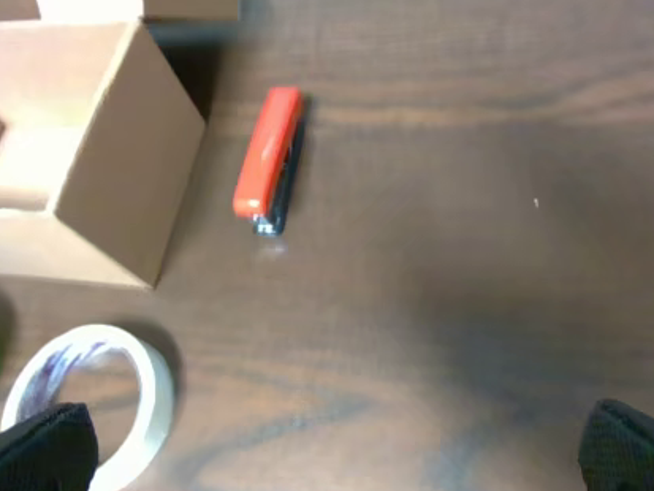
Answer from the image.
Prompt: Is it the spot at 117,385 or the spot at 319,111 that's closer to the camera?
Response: the spot at 117,385

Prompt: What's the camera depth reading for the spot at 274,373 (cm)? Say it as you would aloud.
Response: twenty-nine centimetres

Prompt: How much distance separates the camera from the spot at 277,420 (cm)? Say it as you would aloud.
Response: twenty-eight centimetres

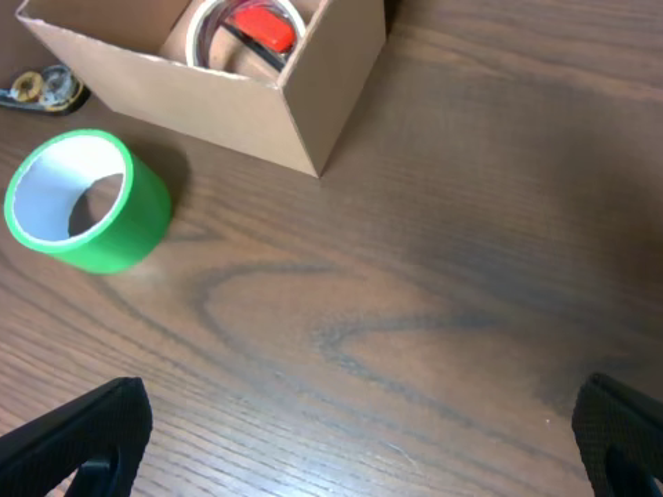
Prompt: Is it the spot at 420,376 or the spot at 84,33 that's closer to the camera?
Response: the spot at 420,376

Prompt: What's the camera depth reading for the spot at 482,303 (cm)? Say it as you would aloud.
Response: twenty-eight centimetres

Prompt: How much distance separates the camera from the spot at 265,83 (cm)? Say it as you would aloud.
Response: twenty-three centimetres

